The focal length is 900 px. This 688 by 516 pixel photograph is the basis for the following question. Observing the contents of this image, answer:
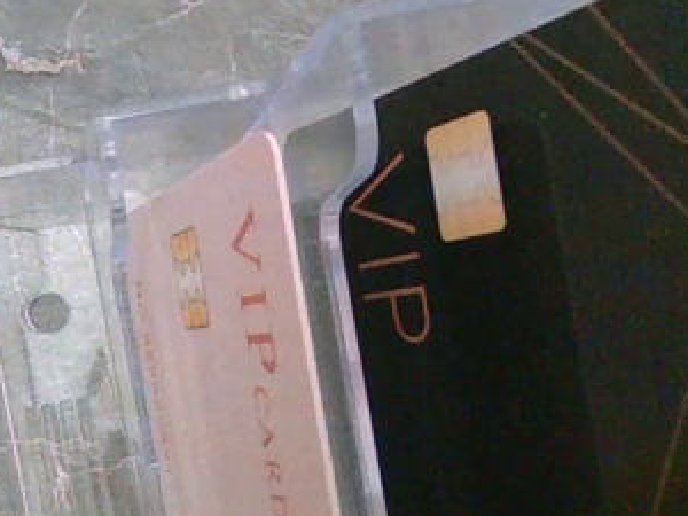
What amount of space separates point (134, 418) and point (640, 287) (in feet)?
0.31

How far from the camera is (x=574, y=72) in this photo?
8.1 cm

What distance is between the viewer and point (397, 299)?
0.10 meters

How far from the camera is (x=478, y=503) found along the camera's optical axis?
94 millimetres

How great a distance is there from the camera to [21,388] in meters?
0.15

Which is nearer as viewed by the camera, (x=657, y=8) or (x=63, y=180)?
(x=657, y=8)

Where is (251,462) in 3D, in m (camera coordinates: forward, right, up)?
(0.098, -0.010, -0.023)

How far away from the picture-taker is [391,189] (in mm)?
100

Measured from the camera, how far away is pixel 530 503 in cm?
8.8

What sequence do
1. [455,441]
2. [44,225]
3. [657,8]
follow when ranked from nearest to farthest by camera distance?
[657,8]
[455,441]
[44,225]

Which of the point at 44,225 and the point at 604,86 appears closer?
the point at 604,86

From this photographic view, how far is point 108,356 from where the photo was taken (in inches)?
5.83

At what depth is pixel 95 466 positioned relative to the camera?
14.7cm

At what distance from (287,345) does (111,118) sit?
78mm

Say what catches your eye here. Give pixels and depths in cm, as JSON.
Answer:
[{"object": "end credit card", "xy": [244, 485], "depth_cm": 10.0}]

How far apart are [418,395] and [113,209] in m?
0.07

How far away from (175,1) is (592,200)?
9.6cm

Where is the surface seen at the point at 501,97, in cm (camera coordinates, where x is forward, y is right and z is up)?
(8.7, 1.5, 1.5)
